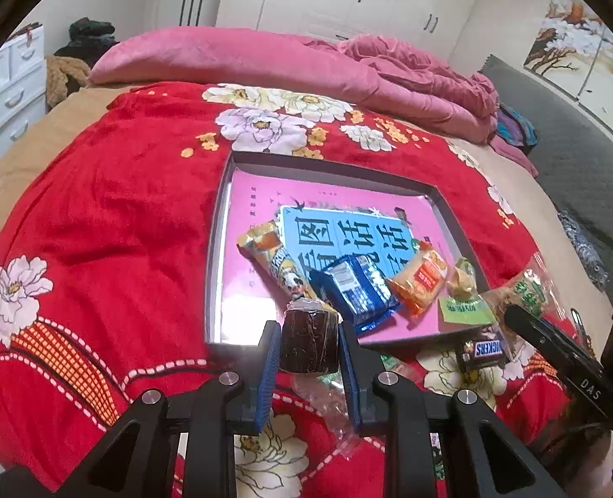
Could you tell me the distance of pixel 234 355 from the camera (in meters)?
0.170

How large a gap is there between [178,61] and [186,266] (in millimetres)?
552

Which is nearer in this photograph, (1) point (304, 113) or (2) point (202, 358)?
(2) point (202, 358)

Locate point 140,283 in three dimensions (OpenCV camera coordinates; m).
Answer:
(-0.146, 0.028, 0.196)

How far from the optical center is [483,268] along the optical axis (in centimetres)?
32.5

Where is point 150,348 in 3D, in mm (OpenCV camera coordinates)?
(-116, 72, 158)

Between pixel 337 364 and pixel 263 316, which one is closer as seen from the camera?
pixel 337 364

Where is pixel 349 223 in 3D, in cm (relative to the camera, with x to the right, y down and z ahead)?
(5.0, -3.0, 30.0)

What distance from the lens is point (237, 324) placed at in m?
0.197

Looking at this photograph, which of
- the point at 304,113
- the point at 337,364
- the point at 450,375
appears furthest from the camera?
the point at 304,113

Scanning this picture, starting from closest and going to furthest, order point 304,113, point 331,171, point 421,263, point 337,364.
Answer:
point 337,364
point 421,263
point 331,171
point 304,113

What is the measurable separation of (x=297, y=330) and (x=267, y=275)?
5.04 inches

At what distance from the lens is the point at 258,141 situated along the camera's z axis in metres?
0.363

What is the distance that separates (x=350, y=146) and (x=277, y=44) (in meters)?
0.428

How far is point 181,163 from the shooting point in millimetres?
293

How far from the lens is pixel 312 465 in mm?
142

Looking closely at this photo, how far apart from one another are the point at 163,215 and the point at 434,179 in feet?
1.389

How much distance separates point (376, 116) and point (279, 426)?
0.599 metres

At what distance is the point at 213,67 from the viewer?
465 mm

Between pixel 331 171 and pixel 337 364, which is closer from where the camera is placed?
pixel 337 364

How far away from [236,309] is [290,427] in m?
0.103

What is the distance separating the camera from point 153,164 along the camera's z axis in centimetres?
27.9

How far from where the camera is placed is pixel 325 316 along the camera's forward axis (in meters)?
0.110
